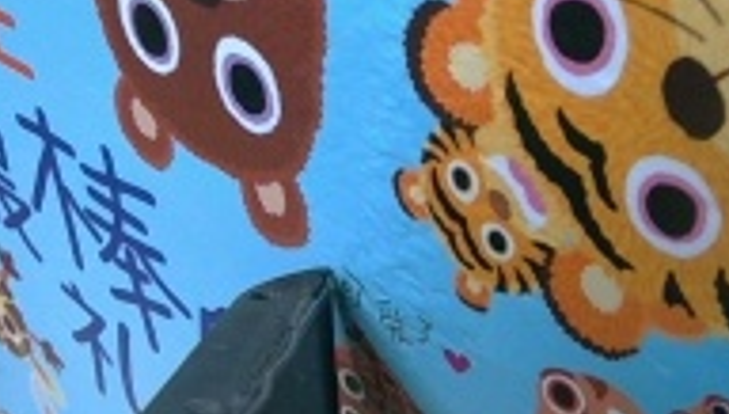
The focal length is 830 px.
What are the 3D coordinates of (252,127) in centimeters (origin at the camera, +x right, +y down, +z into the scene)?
(-1.4, -1.0, 11.0)

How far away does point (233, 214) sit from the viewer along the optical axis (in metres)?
0.12

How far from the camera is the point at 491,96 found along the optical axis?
0.08 m

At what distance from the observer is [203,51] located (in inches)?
4.36

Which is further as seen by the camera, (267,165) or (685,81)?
(267,165)

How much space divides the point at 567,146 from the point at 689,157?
0.01 m

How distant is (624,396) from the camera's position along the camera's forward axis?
8.3cm

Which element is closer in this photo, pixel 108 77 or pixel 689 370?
pixel 689 370

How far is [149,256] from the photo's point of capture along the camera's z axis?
0.14 metres

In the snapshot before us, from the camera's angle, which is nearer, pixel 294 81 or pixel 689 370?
pixel 689 370

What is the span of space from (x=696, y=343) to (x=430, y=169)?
3.4 cm

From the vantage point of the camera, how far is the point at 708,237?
70 millimetres

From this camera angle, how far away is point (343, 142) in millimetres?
99

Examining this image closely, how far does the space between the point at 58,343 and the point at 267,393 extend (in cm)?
12.3

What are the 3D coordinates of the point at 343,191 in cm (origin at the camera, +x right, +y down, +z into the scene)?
(-0.2, -0.2, 10.2)

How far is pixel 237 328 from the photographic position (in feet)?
0.28

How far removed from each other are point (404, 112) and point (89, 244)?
8.7 cm

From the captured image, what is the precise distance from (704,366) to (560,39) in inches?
1.34

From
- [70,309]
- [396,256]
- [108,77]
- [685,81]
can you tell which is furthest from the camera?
[70,309]

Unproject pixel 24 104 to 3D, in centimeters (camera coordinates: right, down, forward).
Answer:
(-5.6, -1.7, 15.1)

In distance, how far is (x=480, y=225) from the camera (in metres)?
0.09

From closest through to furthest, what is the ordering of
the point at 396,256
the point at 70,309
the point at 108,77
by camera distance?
the point at 396,256 < the point at 108,77 < the point at 70,309
